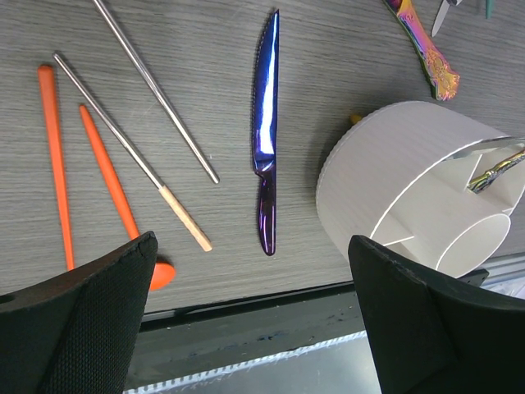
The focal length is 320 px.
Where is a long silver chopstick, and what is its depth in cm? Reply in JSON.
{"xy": [199, 235], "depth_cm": 27.8}
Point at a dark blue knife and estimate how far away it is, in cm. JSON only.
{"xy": [267, 65], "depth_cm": 21.5}
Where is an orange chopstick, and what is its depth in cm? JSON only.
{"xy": [46, 75], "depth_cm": 17.3}
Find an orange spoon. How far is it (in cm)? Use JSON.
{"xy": [165, 271], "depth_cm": 28.2}
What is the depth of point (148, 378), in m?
0.38
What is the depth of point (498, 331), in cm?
5.8
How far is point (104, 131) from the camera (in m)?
0.21
